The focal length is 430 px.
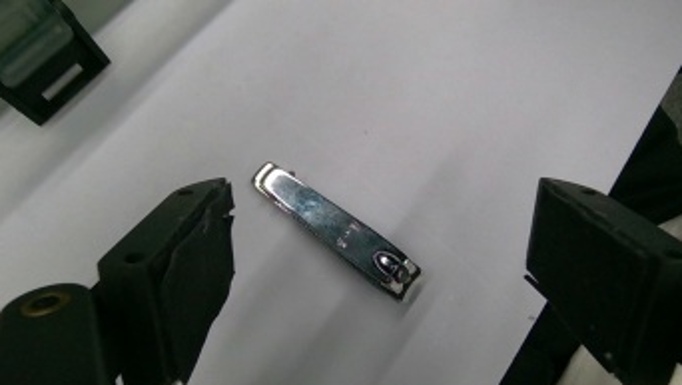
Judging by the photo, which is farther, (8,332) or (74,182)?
(74,182)

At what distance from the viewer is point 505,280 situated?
13.7 cm

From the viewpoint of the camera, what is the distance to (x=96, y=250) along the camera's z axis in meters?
0.121

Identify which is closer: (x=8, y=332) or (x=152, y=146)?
(x=8, y=332)

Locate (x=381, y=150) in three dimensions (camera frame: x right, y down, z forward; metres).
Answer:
(0.013, -0.014, 0.141)

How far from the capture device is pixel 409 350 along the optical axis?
127 mm

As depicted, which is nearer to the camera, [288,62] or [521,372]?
[288,62]

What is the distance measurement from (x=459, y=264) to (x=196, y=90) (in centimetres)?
9.9

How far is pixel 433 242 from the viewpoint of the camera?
136 mm

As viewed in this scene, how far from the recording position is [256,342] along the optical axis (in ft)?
0.398

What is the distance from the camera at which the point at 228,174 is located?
0.433 feet

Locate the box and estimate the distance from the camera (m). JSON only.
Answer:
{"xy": [26, 52], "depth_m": 0.107}

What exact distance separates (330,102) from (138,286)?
0.091m

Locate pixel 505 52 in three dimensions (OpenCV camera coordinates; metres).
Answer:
(0.060, -0.051, 0.158)

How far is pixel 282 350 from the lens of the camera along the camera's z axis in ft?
0.400

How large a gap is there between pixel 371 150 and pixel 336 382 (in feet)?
0.233

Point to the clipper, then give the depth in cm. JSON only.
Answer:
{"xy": [336, 230], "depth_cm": 12.5}

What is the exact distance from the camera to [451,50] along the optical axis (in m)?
0.154

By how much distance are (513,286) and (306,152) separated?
0.259ft
